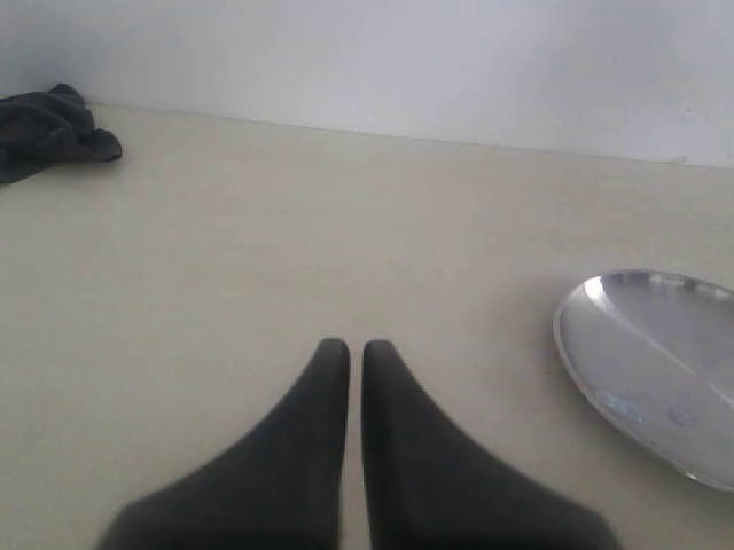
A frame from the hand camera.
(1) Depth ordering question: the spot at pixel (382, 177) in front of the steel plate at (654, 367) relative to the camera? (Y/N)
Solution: N
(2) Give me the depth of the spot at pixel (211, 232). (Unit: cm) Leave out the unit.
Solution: 47.3
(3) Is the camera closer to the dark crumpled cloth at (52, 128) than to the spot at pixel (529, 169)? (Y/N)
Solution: Y
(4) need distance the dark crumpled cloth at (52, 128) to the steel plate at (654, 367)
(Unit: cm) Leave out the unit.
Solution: 54.0
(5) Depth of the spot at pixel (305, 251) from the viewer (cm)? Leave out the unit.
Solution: 46.2
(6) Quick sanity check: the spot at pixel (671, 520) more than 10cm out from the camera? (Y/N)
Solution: Y
